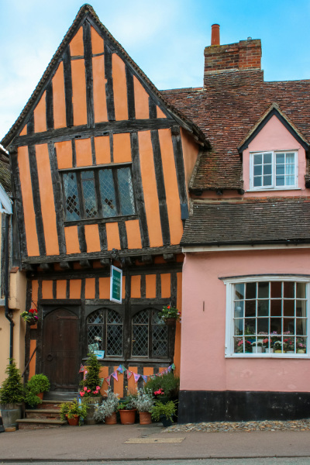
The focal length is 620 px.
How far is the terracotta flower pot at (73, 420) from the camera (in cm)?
1279.7
